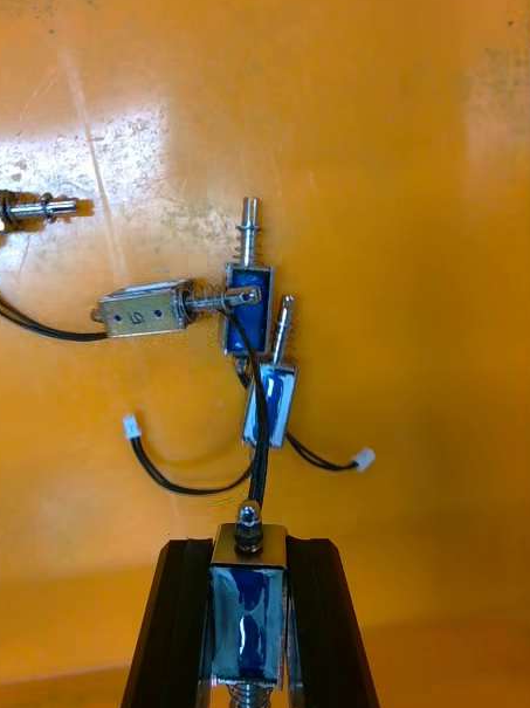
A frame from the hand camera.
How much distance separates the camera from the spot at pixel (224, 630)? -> Approximately 92 millimeters.
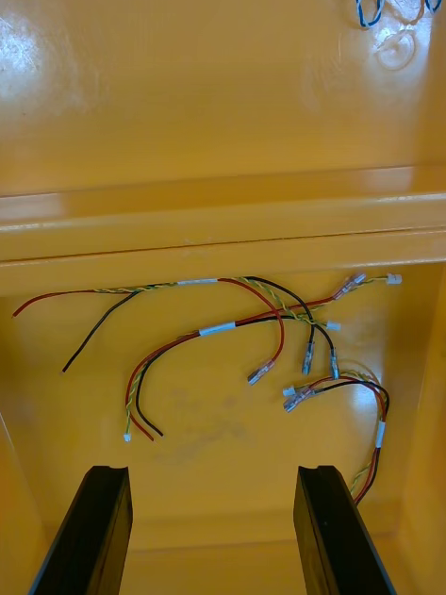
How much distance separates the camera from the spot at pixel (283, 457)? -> Approximately 287 millimeters.
